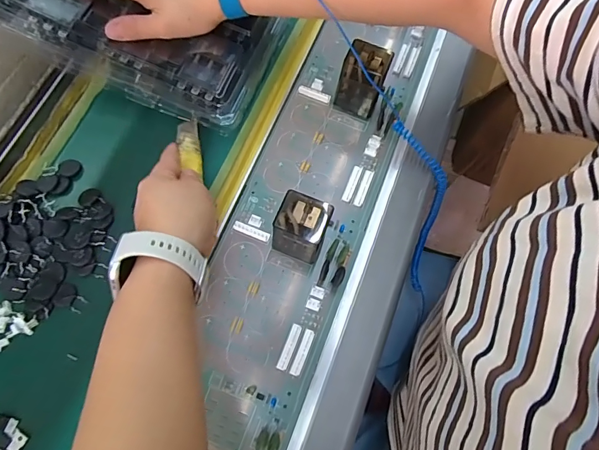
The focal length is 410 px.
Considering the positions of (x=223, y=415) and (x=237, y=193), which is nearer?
(x=223, y=415)

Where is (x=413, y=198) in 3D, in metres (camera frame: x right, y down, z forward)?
(0.109, -0.026, 0.393)

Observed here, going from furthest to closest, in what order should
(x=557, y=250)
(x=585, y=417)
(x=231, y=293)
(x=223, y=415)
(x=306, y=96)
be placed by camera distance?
(x=306, y=96), (x=231, y=293), (x=223, y=415), (x=557, y=250), (x=585, y=417)

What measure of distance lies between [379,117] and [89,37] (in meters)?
0.282

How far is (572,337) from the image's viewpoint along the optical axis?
204 mm

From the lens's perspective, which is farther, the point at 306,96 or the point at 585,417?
the point at 306,96

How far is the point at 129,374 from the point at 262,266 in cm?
16.2

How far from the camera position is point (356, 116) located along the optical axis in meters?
0.427

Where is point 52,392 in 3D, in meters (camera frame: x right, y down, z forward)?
(-0.200, 0.136, 0.331)

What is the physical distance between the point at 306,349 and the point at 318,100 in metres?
0.254

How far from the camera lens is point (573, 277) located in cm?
22.3

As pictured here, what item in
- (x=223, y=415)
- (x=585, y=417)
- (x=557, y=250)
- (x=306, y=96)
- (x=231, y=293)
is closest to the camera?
(x=585, y=417)

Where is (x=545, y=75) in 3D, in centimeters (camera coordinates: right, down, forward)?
(16.9, -10.3, 28.1)

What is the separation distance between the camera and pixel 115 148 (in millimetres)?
406

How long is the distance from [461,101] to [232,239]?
346 mm

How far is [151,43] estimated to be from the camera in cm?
37.9

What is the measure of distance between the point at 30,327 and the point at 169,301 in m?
0.168

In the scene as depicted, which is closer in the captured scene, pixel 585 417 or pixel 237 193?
pixel 585 417

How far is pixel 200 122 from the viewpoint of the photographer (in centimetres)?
39.2

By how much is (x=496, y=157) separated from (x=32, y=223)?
1.853 ft

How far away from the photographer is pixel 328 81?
44.2cm

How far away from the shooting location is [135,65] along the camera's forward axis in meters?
0.372

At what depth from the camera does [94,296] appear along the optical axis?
35.5 cm
